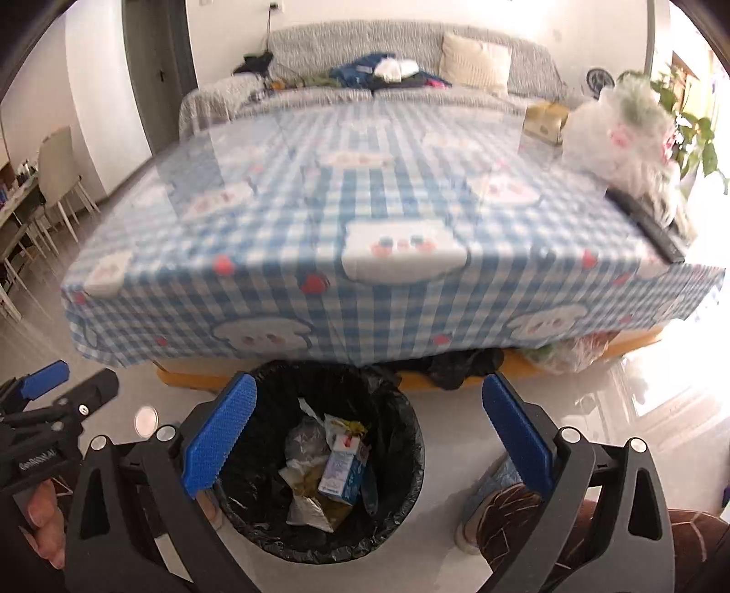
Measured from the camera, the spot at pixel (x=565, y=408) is 21.6 in away.
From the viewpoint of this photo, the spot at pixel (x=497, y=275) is 9.0 in away.
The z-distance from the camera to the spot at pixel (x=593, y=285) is 9.5 in.
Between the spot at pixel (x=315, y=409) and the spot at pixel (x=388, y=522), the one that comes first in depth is the spot at pixel (x=388, y=522).
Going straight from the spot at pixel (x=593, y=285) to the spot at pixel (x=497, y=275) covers 5.4 in.
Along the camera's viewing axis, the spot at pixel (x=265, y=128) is 19.2 in out.
